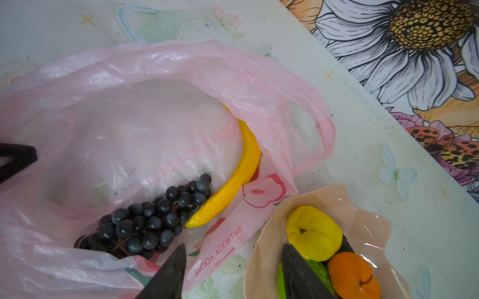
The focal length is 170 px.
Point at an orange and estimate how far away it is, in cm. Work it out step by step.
Location: (353, 279)
Opposite edges: (332, 283), (373, 272)
Apparent size = √((373 − 332)² + (283 − 272)²) = 42 px
True size ≈ 5.0 cm
Distance from the camera = focal length × true size / apparent size = 170 × 5.0 / 42 = 20.2 cm
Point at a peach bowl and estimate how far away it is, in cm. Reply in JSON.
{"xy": [366, 227], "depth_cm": 26.6}
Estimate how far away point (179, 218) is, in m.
0.235
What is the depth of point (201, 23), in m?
0.323
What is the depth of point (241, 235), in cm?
19.7
